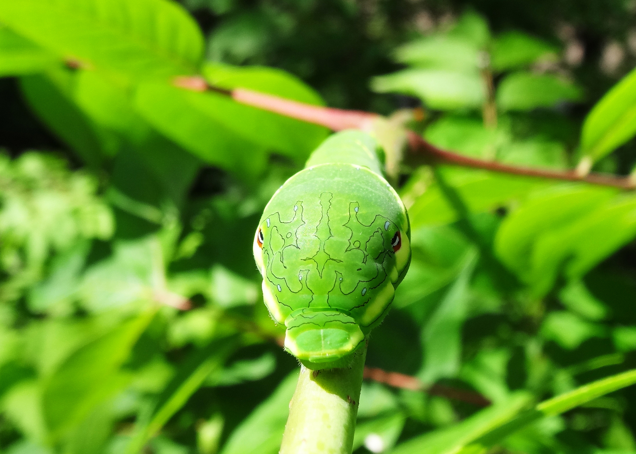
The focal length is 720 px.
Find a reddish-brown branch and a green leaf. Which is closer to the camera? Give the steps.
Reddish-brown branch: at (307, 111), depth: about 9.7 cm
Green leaf: at (225, 128), depth: about 11.8 cm
Depths: 9.7 < 11.8
Closer to the camera: reddish-brown branch
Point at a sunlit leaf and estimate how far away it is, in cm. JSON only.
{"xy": [470, 193], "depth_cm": 10.3}
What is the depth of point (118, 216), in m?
0.131
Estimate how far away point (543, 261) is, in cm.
10.7
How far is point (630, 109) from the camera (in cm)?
10.5
